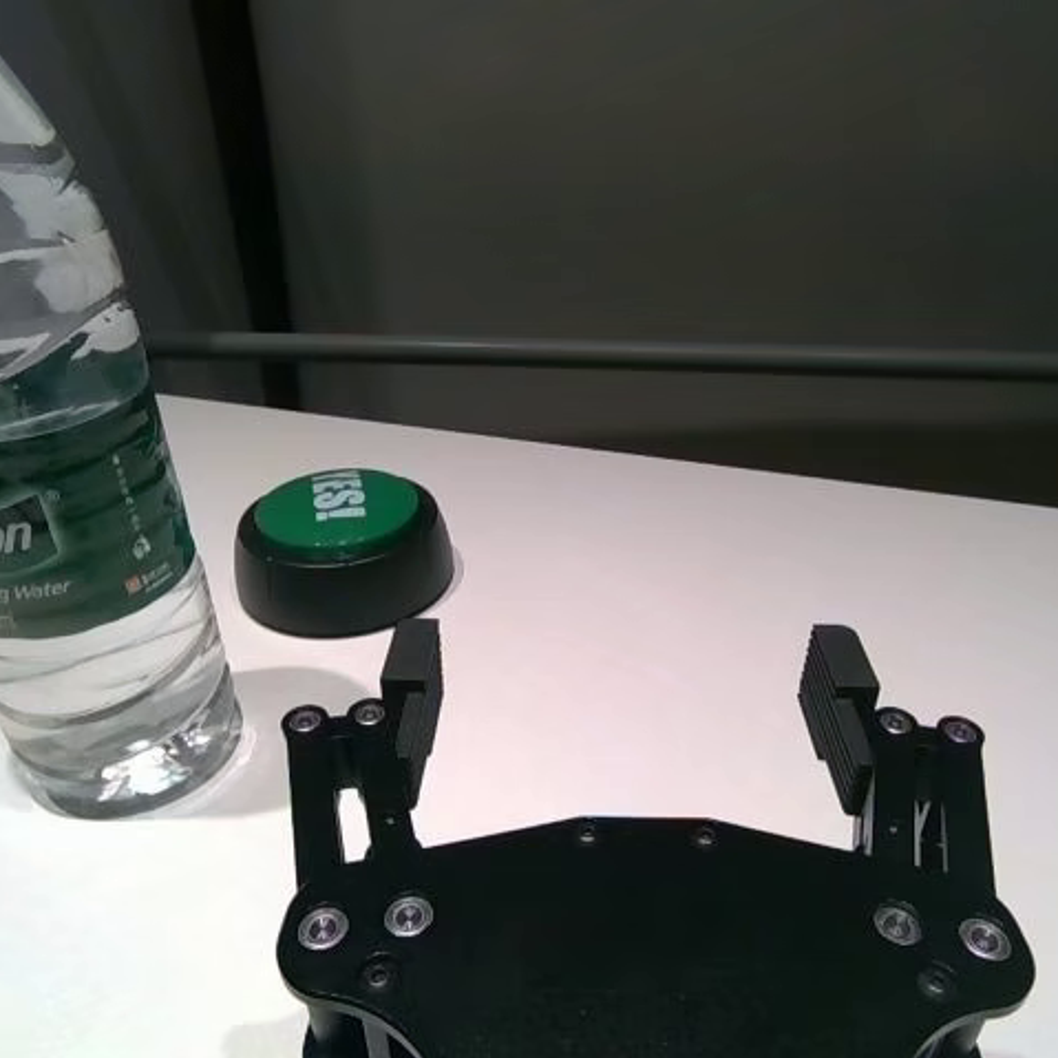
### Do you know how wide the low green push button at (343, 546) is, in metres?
around 0.083 metres

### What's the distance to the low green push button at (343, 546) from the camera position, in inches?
around 12.7 inches

